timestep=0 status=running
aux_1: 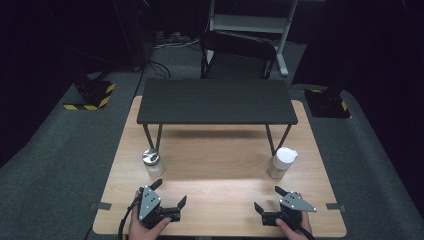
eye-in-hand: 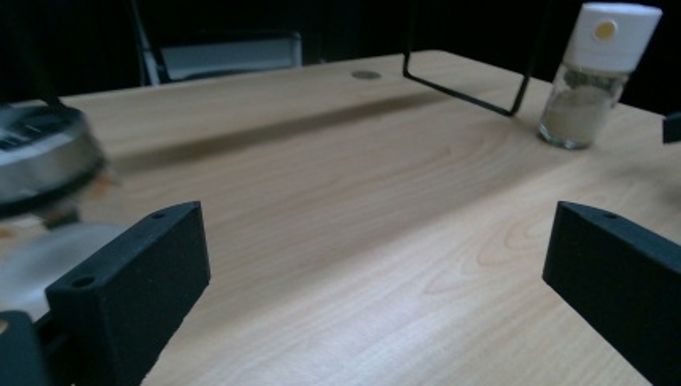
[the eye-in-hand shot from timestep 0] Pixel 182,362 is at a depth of 13.4 centimetres.
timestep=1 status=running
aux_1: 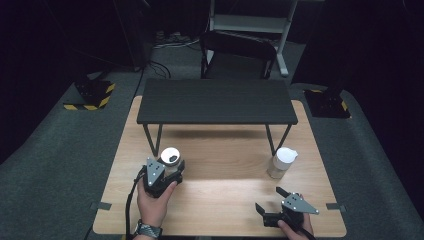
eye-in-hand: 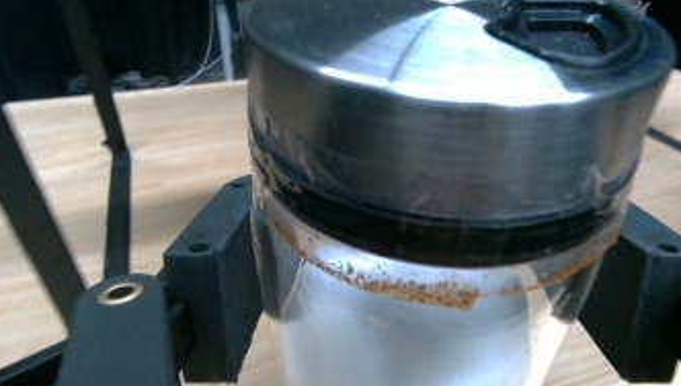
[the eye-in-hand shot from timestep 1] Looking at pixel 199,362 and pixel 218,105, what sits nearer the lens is pixel 199,362.
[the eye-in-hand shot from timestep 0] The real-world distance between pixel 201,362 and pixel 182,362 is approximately 0.7 centimetres.
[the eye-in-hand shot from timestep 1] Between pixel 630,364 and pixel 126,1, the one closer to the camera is pixel 630,364.
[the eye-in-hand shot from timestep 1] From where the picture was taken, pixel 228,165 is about 28.6 centimetres away.
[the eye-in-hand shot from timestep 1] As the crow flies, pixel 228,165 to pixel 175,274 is 22.0 centimetres.
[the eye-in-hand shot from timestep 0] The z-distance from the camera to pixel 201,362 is 13.4 centimetres.
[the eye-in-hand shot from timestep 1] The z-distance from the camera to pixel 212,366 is 7.8 centimetres.
